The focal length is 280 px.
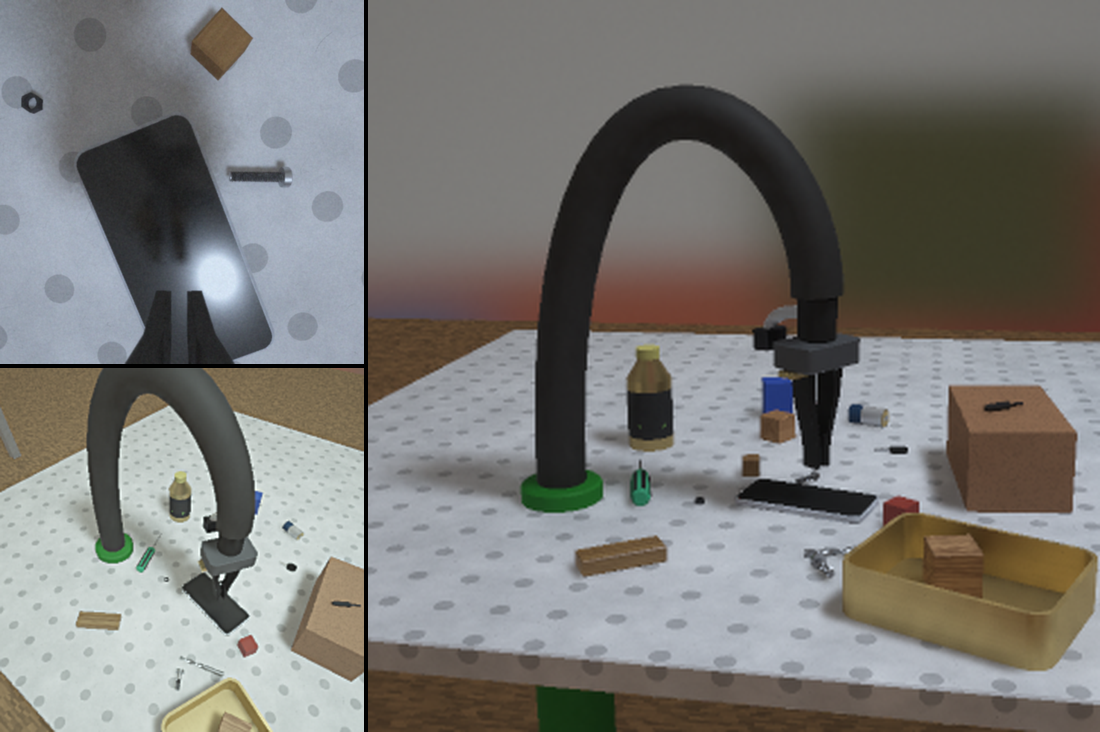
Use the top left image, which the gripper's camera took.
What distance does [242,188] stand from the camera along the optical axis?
0.533ft

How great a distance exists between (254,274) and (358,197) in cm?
7.5

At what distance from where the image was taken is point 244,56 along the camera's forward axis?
15.6cm

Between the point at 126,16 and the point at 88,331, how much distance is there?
0.18 metres

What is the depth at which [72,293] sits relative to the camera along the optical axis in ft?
0.55

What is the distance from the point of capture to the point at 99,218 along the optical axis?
15.5 centimetres

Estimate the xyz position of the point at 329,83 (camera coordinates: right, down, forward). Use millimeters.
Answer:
(82, -55, 158)

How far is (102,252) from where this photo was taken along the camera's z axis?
0.17 m

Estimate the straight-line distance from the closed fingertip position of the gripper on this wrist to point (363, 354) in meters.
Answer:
0.13

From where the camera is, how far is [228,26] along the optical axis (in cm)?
13.4

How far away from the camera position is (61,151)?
0.16 metres

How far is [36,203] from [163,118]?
89 mm

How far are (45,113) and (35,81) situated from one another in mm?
18

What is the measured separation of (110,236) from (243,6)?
0.478 ft

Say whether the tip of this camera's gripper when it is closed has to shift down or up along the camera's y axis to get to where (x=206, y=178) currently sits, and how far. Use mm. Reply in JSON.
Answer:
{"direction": "up", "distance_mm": 58}

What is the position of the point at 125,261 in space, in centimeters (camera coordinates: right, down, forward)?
(-3.2, 4.5, 15.7)

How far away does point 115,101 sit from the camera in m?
0.16

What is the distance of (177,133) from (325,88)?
87 mm

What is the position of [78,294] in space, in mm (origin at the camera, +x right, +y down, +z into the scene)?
(-62, 68, 167)

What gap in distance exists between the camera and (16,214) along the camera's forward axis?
163mm
